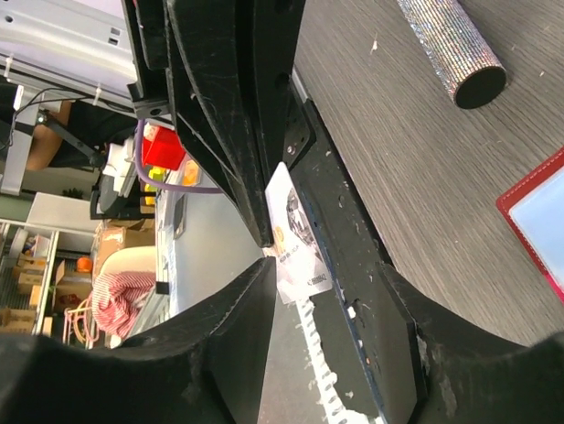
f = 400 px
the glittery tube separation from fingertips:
21 centimeters.
